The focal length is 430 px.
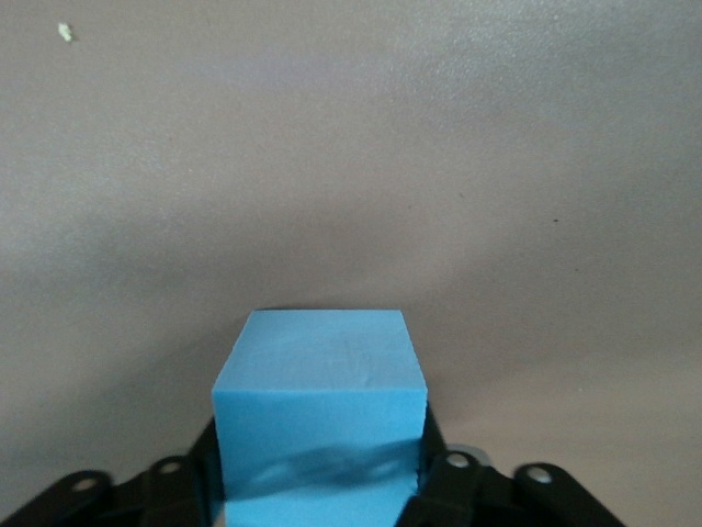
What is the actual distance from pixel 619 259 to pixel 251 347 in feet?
0.477

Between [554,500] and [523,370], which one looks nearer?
[554,500]

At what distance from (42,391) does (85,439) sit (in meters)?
0.028

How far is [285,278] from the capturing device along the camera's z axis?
16.8 cm

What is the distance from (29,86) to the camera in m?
0.147

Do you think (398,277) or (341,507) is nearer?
(341,507)

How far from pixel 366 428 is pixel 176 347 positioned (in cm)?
9.3

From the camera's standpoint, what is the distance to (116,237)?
6.38 inches

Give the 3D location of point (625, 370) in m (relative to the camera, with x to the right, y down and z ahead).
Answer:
(0.117, 0.045, 0.181)

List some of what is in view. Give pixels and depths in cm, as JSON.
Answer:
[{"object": "blue block", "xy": [319, 407], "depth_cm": 12.1}]

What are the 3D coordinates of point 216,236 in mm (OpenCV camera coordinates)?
(-53, -11, 163)

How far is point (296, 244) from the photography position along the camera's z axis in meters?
0.164

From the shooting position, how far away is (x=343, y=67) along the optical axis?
0.148 meters

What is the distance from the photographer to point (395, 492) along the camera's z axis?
131 mm

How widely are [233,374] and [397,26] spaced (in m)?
0.126

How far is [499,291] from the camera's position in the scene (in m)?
0.171

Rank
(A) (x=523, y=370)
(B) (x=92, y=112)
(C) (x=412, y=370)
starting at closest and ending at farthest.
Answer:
(C) (x=412, y=370), (B) (x=92, y=112), (A) (x=523, y=370)

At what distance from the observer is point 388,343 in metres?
0.144
